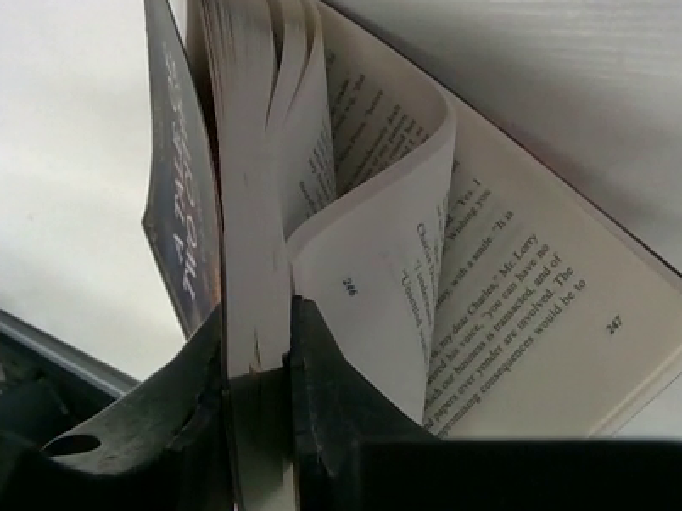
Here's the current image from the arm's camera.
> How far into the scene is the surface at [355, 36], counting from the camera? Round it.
~9 in
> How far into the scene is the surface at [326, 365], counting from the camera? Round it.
~4 in
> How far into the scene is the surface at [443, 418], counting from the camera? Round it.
~9 in
